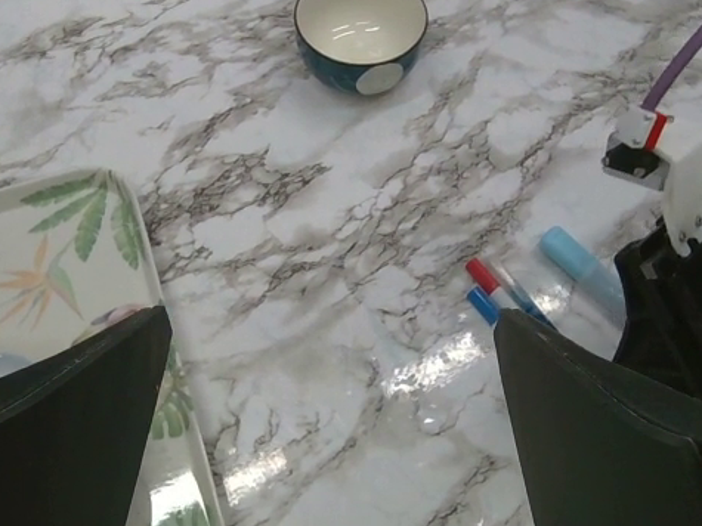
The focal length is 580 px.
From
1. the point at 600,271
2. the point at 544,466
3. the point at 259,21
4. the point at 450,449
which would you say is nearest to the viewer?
the point at 544,466

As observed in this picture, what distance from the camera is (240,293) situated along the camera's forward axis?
443 millimetres

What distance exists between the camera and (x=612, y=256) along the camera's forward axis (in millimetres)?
466

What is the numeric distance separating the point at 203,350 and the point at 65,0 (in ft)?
1.283

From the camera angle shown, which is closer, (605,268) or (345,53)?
(605,268)

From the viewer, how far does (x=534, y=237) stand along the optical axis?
0.471m

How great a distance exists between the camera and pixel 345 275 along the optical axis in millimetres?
452

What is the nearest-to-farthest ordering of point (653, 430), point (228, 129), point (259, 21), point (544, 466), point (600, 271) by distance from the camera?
point (653, 430)
point (544, 466)
point (600, 271)
point (228, 129)
point (259, 21)

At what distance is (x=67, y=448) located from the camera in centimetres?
9.9

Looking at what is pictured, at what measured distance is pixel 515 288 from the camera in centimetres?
44.4

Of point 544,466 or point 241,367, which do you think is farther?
point 241,367

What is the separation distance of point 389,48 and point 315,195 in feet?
0.507

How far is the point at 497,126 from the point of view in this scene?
0.516m

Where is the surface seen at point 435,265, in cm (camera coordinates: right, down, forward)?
(6.7, 0.2, 45.8)

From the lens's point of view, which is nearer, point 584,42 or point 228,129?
point 228,129

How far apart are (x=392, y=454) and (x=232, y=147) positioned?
0.928ft

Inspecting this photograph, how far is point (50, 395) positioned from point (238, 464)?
322 millimetres

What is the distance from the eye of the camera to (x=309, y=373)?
42.0cm

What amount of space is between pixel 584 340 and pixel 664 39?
0.342m

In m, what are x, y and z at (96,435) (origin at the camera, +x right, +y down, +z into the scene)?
(-0.048, 0.032, 0.110)

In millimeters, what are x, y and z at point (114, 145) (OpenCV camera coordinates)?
(-202, -101, 494)

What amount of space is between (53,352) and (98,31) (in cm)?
31.6

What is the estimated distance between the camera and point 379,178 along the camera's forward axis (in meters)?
0.489
